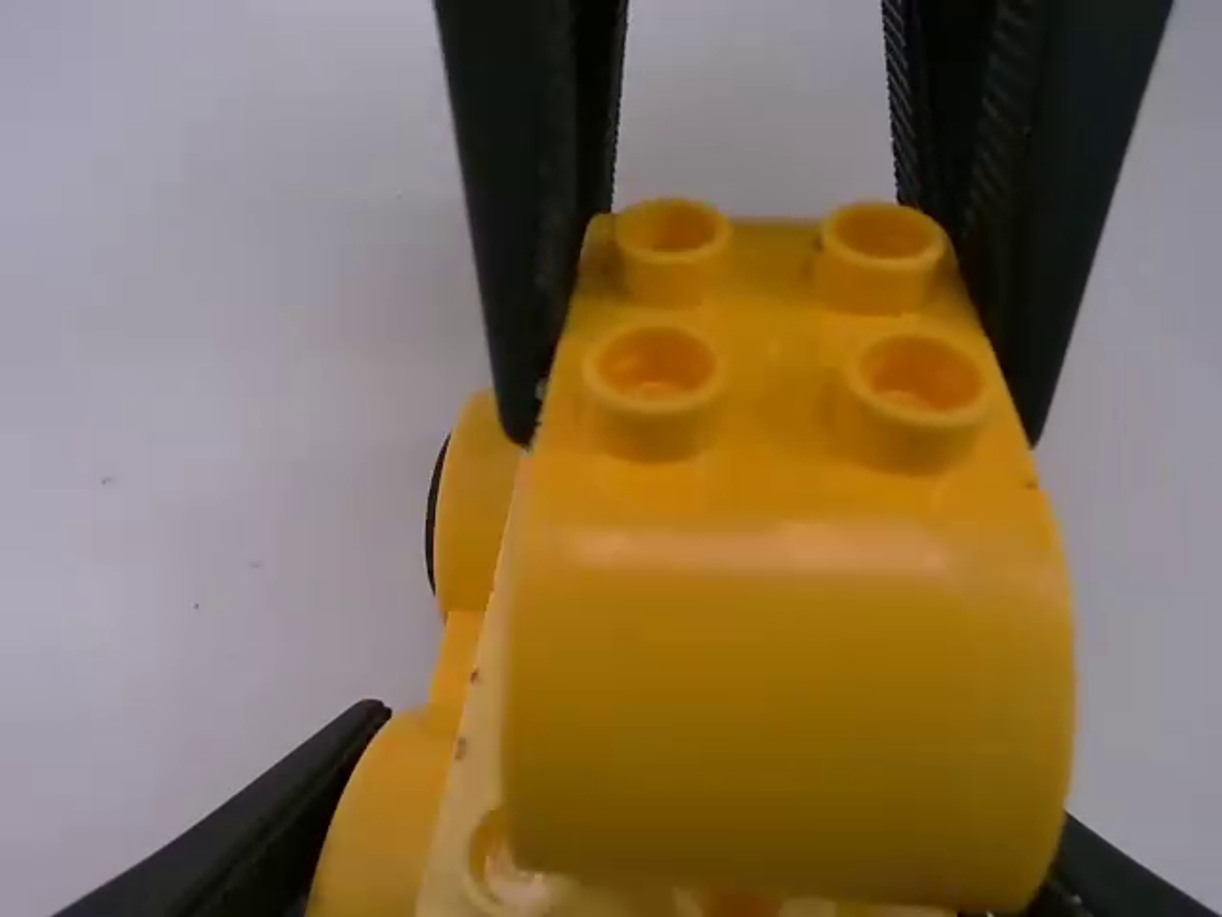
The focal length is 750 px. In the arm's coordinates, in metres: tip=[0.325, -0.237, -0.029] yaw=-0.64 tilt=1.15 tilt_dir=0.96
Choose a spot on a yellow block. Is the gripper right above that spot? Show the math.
Yellow block: at (791, 639)
Spot straight below the gripper: (631, 736)
Gap right in the picture ≈ 0.014 m
Gap up in the picture ≈ -0.015 m (measured in the arm's xy plane; from this camera angle, the point appears above the landing spot)
Picture right, in the arm's axes = (cos(yaw), sin(yaw)) = (cos(-0.64), sin(-0.64)) = (0.802, -0.597)
Picture up, in the arm's axes = (-sin(yaw), cos(yaw)) = (0.597, 0.802)
Move = gap right × picture right + gap up × picture up = 0.014 × (0.802, -0.597) + (-0.015) × (0.597, 0.802) = (0.002, -0.020) m
New position = tip + move = (0.325, -0.237) + (0.002, -0.020) = (0.327, -0.257) m
Length of the move = √(0.002² + (-0.020)²) = 0.02010 m
Lined up (within 0.02 m)? 0.02010 ≥ 0.02, so no
